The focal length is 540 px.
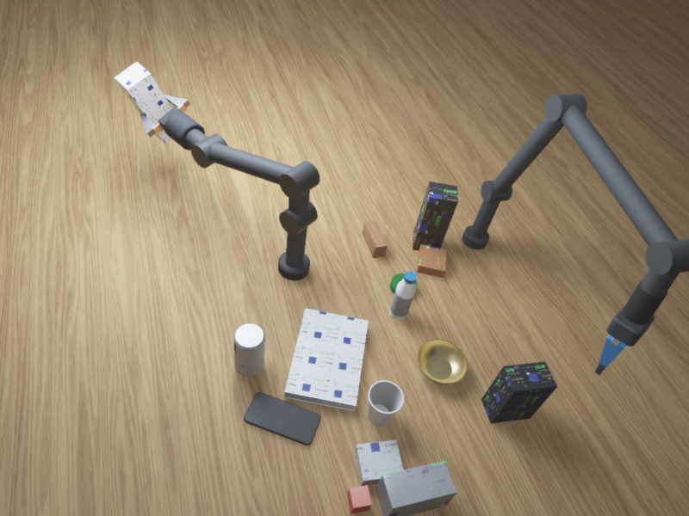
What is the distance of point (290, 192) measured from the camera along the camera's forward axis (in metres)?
1.196

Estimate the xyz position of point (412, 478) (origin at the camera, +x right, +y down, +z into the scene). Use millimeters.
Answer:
(130, 419, 1021)

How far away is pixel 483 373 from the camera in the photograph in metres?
1.291

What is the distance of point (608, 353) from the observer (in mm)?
1050

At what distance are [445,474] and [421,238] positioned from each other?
2.169 feet

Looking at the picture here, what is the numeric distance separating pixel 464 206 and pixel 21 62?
63.90 inches

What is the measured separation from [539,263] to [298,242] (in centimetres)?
72.4

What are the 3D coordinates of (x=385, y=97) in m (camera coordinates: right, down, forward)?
(0.156, -0.613, 2.059)

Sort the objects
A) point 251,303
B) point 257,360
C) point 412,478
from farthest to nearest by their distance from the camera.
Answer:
point 251,303 → point 257,360 → point 412,478

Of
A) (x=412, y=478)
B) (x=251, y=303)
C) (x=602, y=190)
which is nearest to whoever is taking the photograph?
(x=412, y=478)

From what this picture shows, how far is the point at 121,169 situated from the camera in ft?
5.261

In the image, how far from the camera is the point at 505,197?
143.1cm

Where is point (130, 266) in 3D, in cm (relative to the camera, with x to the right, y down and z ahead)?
(-54.4, 2.1, 137.0)

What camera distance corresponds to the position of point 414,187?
172.5 centimetres

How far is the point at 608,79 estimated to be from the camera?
7.861 ft

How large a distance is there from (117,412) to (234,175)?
798 millimetres

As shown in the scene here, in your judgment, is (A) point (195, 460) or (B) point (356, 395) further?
(B) point (356, 395)

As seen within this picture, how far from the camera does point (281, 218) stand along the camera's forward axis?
1.275m

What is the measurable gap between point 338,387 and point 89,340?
22.51 inches

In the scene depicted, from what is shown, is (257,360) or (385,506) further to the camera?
(257,360)

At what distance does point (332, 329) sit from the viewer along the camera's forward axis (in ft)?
4.223

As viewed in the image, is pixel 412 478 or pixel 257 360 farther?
pixel 257 360

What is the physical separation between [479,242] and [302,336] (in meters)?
0.605
